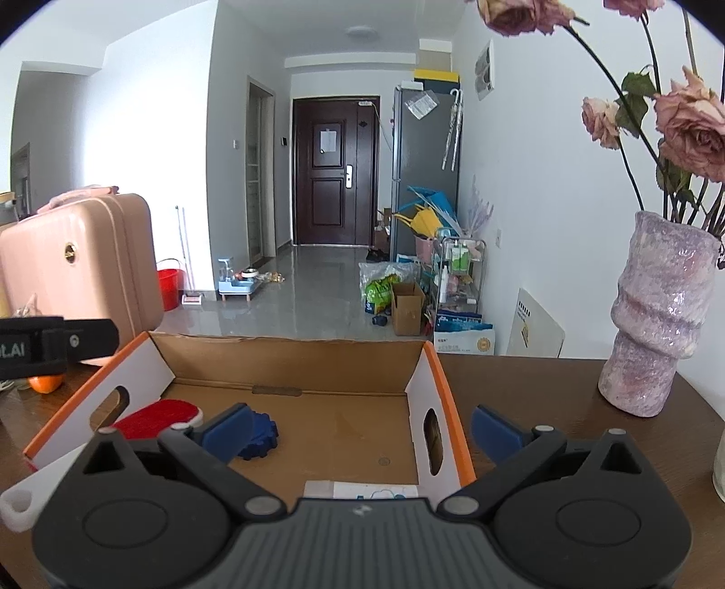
Depth-wise, the point at (202, 123) or the desk at (544, 408): which comes first? -> Closer: the desk at (544, 408)
Can you estimate how far the vase at (653, 326) is from the point at (556, 135)? -> Looks like 0.97 m.
How far into the scene is the vase at (653, 326), counting from the camera? -> Roughly 0.27 m from the viewpoint.
Need to know if the point at (556, 135) is further from the camera than the point at (330, 289). -> no
Distance of the point at (256, 139) from the lens? -> It's 3.19 m away.
Along the viewing direction, how far away is the point at (262, 62)? -> Depth: 2.69 m.
